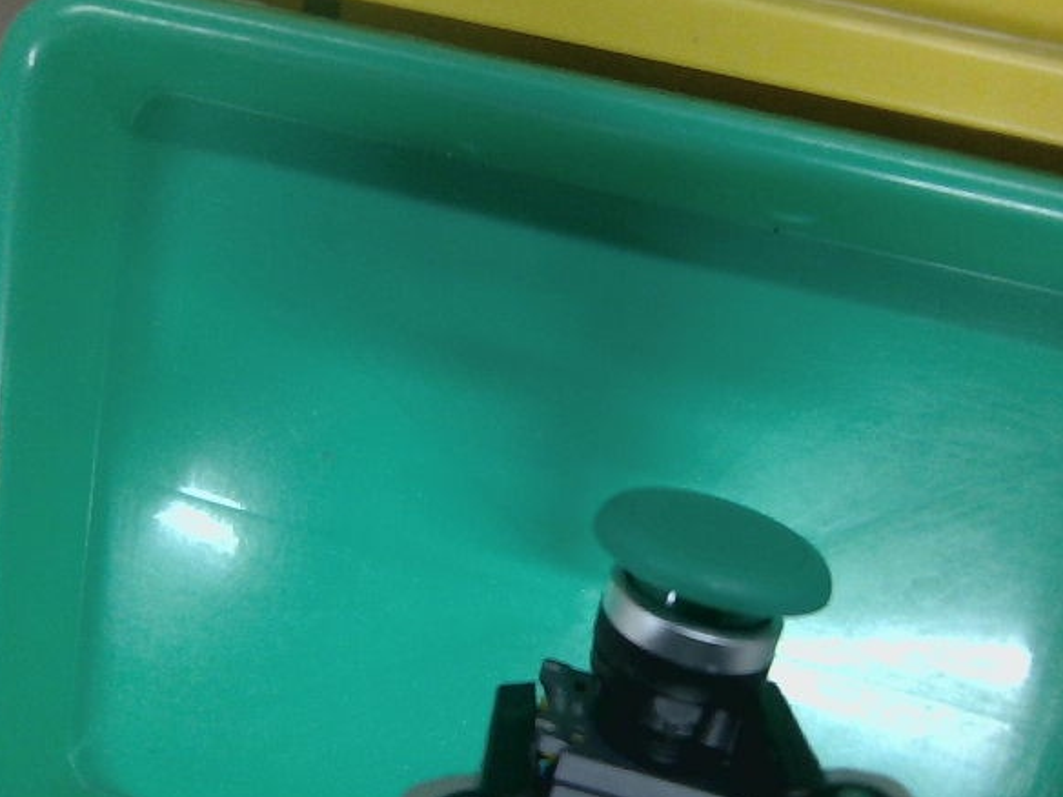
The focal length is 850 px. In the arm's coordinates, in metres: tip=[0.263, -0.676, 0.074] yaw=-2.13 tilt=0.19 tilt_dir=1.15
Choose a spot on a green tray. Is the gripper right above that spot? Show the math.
Green tray: pixel (354, 302)
Where the gripper would land: (635, 734)
Gap right in the picture ≈ -0.081 m
Gap up in the picture ≈ 0.084 m
Picture right, in the arm's axes = (cos(yaw), sin(yaw)) = (cos(-2.13), sin(-2.13)) = (-0.531, -0.848)
Picture up, in the arm's axes = (-sin(yaw), cos(yaw)) = (0.848, -0.531)
Move = gap right × picture right + gap up × picture up = -0.081 × (-0.531, -0.848) + 0.084 × (0.848, -0.531) = (0.114, 0.024) m
Goal = tip + move = (0.263, -0.676) + (0.114, 0.024) = (0.377, -0.652) m
Length of the move = √(0.114² + 0.024²) = 0.116 m
Lined up (within 0.02 m)? 0.116 ≥ 0.02, so no
